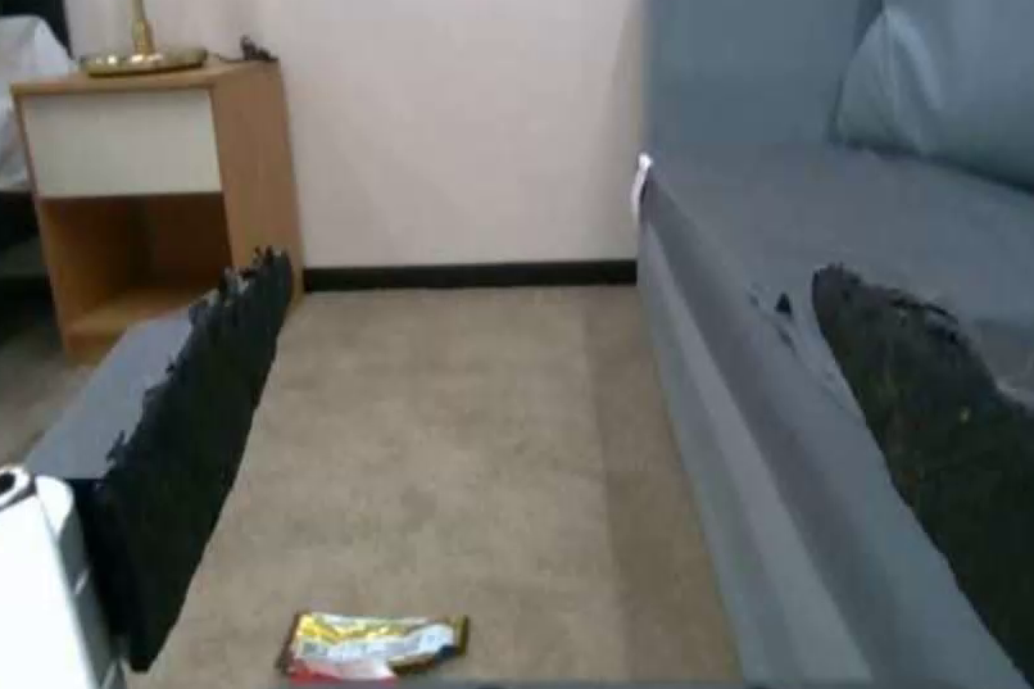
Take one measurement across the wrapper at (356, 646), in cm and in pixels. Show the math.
True size ≈ 19.9 cm
Edges: (287, 645), (464, 650)
Size in pixels = sqrt((464 - 287)^2 + (650 - 645)^2) = 177 px
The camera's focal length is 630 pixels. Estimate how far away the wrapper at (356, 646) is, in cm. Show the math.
Distance = focal length * true size / size in pixels = 630 * 19.9 / 177 = 70.8 cm
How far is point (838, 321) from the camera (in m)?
0.114
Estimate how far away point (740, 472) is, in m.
0.567
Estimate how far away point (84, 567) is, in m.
0.071
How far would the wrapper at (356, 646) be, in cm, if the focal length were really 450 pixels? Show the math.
Distance = focal length * true size / size in pixels = 450 * 19.9 / 177 = 50.6 cm
